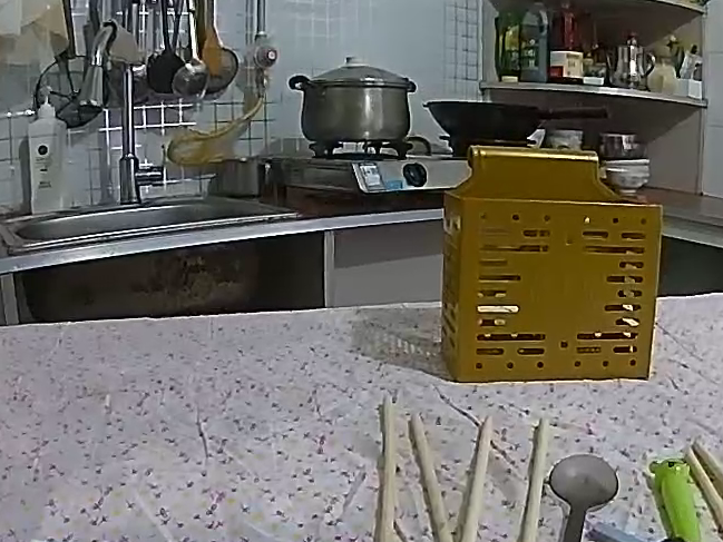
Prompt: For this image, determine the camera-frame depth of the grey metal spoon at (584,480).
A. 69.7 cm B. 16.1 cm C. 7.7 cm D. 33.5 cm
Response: D

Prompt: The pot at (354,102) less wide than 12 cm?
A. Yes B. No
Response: B

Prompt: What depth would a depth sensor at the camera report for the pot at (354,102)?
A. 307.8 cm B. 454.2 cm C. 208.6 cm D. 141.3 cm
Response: D

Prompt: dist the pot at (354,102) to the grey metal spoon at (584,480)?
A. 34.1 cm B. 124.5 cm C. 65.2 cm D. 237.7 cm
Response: B

